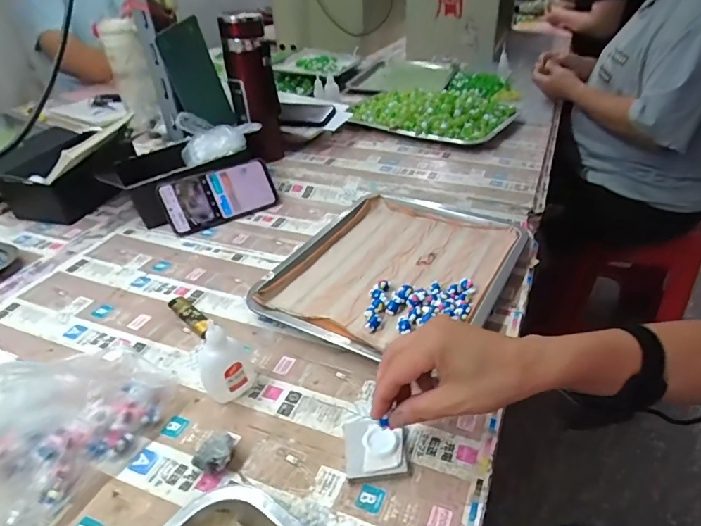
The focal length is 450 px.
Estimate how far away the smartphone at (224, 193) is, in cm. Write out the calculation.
Edges: (164, 212), (271, 177)
Physical size across the line of sight ≈ 17.4 cm
Size in the image = √((271 − 164)² + (212 − 177)²) = 113 px
Depth = focal length × physical size / size in the image = 450 × 17.4 / 113 = 69.3 cm
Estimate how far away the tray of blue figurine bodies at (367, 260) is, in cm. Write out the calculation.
Edges: (251, 286), (506, 285)
Physical size across the line of sight ≈ 32.9 cm
Size in the image = √((506 − 251)² + (286 − 285)²) = 255 px
Depth = focal length × physical size / size in the image = 450 × 32.9 / 255 = 58.1 cm
